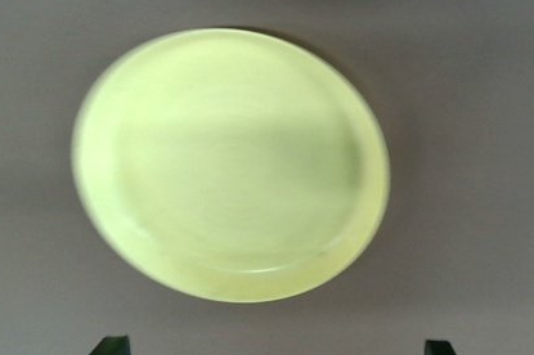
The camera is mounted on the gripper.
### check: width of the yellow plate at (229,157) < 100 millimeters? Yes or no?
No

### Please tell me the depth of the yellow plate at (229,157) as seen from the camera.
310 millimeters

